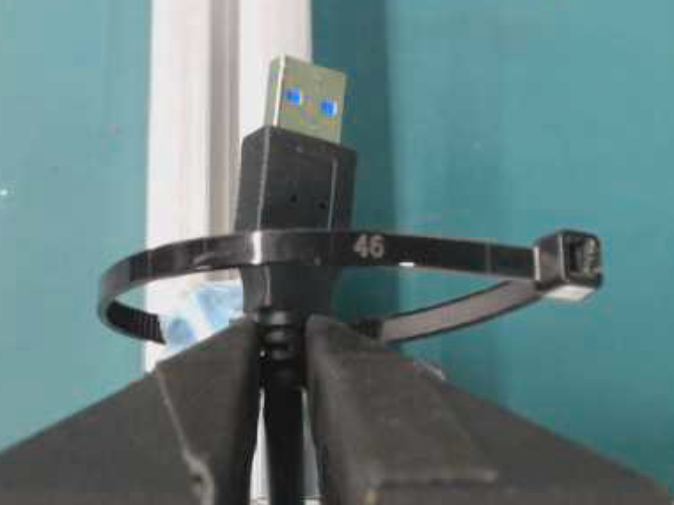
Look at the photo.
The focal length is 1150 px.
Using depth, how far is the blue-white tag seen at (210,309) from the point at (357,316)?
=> ~5.1 cm.
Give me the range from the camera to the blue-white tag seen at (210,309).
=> ~18.4 cm.
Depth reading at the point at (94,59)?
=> ~24.1 cm.
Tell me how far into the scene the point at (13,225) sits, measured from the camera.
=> ~22.4 cm.
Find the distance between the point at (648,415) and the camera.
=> ~23.0 cm.
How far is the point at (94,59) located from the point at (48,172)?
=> ~2.8 cm.
